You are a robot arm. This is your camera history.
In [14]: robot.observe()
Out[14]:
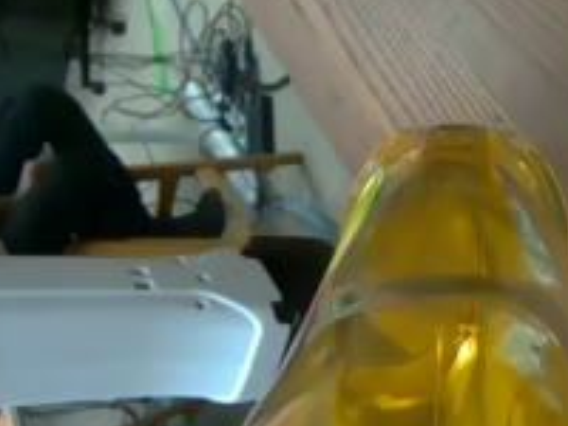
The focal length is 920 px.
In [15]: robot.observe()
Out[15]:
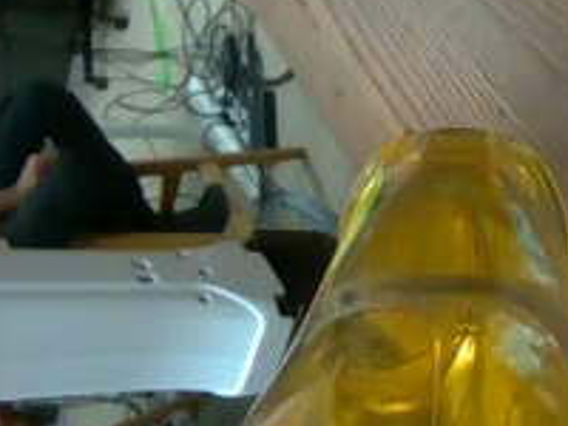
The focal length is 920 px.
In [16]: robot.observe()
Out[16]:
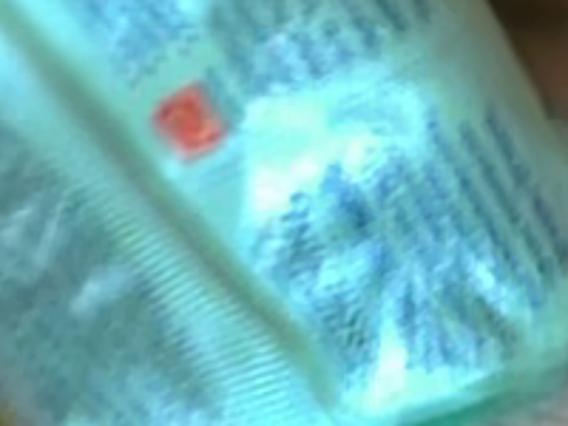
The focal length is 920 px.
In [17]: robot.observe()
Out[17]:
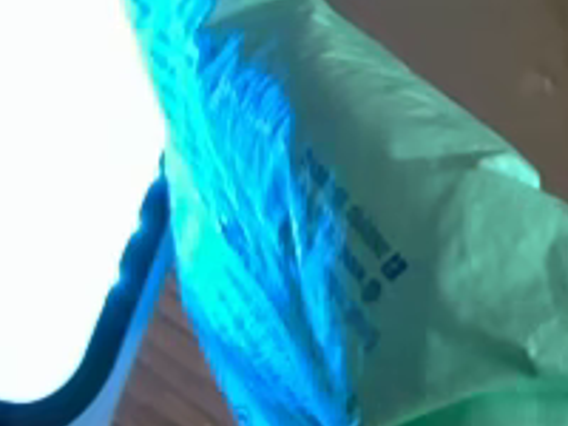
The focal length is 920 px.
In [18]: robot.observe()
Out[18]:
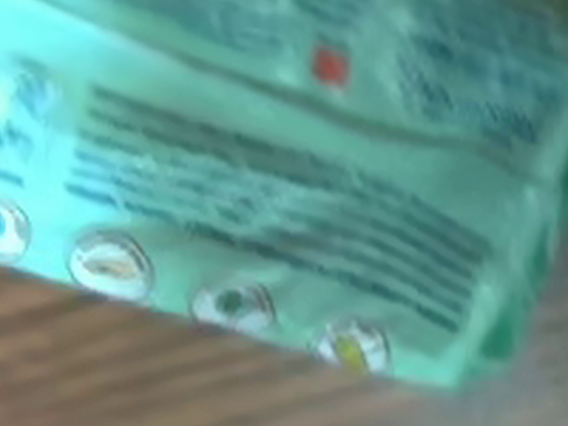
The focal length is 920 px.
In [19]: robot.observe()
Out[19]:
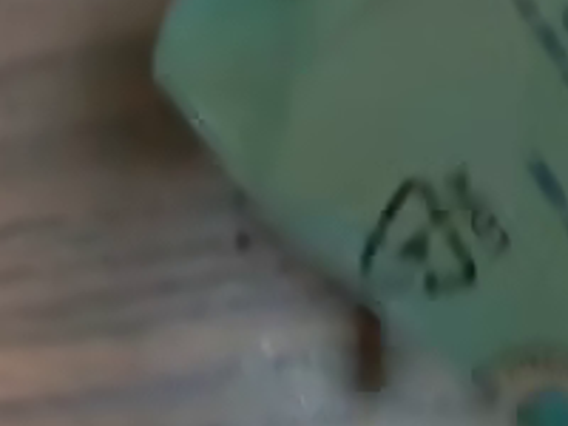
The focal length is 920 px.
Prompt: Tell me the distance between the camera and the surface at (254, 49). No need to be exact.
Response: 0.1 m

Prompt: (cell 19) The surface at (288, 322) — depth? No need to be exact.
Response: 0.1 m

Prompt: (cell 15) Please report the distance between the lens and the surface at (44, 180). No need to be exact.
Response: 2.0 m

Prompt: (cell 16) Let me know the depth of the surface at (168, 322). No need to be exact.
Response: 0.1 m

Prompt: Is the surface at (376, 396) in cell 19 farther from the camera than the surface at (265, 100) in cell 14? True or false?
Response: False

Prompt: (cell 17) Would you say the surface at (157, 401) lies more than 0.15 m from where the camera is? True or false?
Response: True

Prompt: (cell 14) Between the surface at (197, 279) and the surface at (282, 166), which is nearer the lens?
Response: The surface at (197, 279)

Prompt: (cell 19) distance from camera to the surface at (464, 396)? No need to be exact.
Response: 0.1 m

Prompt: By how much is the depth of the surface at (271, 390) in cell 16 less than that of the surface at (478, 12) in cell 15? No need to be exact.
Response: 0.5 m

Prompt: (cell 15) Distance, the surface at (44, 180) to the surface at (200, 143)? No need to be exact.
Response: 1.2 m

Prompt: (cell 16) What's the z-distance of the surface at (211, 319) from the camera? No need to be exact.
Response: 0.1 m

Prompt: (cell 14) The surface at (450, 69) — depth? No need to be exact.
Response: 0.6 m

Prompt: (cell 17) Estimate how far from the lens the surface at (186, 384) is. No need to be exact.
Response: 0.3 m

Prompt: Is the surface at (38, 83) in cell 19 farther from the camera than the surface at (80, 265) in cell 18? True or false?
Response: False

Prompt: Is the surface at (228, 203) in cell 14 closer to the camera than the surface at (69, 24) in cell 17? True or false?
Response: False

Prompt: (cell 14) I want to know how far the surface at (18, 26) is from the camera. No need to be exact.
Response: 4.0 m

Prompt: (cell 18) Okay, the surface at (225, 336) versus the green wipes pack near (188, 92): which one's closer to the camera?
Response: The green wipes pack near (188, 92)

